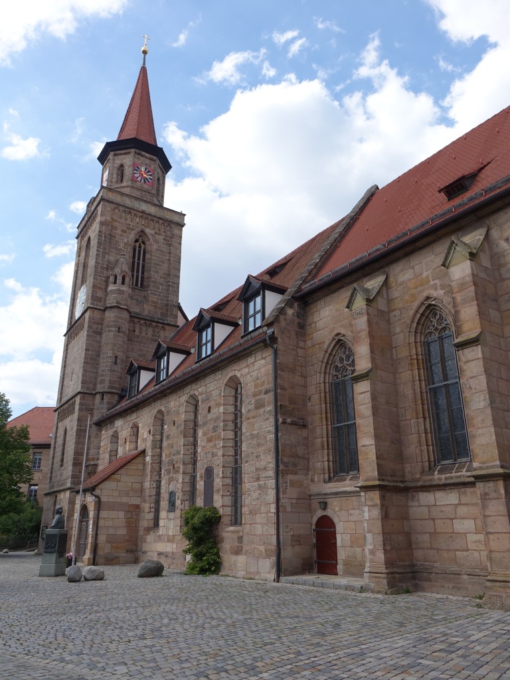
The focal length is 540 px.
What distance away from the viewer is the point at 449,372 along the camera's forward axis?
11898 millimetres

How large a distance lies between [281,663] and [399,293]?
9.43 metres

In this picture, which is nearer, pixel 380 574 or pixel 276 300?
pixel 380 574

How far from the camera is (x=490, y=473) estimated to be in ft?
30.7

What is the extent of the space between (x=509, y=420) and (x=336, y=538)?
17.9 ft

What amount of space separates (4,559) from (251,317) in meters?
20.4

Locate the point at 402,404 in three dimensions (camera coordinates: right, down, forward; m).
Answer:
(3.39, 1.47, 12.49)

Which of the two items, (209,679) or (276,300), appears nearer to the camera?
(209,679)

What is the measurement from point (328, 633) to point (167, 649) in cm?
208

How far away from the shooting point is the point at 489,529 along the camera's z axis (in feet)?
30.4

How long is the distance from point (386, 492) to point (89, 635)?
655cm

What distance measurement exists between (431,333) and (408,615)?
6304 millimetres

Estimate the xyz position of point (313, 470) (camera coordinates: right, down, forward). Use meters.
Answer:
(1.55, 3.47, 14.51)

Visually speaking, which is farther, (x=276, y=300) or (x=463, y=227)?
(x=276, y=300)

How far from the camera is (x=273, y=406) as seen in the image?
1480cm

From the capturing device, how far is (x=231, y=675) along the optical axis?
17.4ft

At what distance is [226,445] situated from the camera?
17.1 m

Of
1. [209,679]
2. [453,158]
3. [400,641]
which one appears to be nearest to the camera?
[209,679]

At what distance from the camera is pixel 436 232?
1253 centimetres

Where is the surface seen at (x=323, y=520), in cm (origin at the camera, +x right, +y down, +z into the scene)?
(175, 459, 1387)

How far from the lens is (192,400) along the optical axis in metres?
20.0

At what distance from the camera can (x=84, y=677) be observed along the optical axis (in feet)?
17.2

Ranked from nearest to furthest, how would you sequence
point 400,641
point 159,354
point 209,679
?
point 209,679
point 400,641
point 159,354
